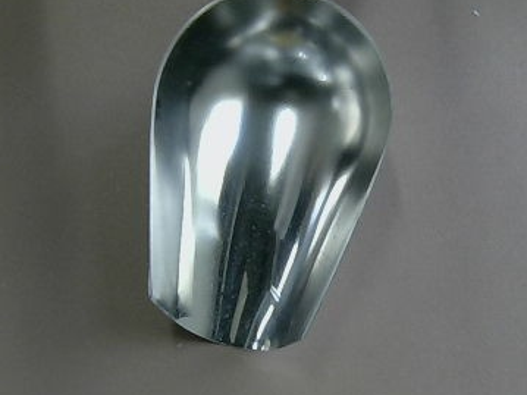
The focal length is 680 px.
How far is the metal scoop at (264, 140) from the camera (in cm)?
27.6
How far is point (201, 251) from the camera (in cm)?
28.4
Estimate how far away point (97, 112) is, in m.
0.316
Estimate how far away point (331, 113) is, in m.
0.279
